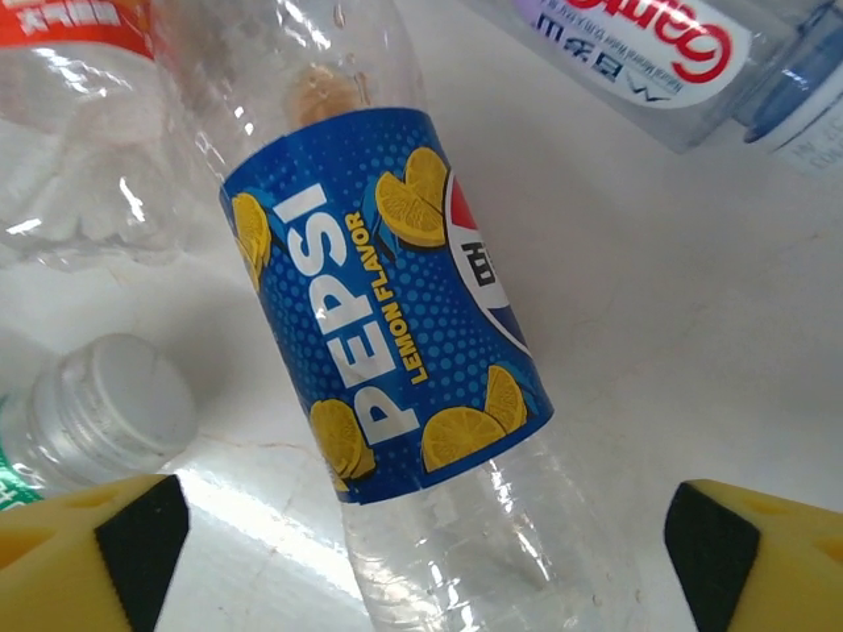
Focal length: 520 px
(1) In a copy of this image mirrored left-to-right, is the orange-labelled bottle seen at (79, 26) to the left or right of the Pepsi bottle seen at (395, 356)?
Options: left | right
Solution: right
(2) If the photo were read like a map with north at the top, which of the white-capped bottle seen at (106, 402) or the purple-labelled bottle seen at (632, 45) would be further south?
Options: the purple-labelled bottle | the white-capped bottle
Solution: the white-capped bottle
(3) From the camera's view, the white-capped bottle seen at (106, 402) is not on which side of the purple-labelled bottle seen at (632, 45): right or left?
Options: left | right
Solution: right
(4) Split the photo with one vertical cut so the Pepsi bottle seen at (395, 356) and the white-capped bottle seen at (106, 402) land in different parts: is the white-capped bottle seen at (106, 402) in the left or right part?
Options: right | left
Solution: left
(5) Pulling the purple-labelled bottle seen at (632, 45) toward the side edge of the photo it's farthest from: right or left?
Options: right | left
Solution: left
